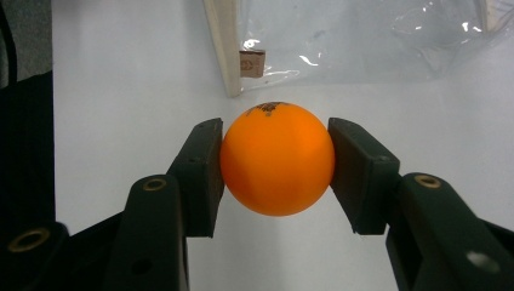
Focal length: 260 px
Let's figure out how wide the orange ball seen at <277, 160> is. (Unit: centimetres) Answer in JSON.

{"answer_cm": 4.0}

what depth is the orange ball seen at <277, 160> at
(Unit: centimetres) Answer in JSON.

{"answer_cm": 8.7}

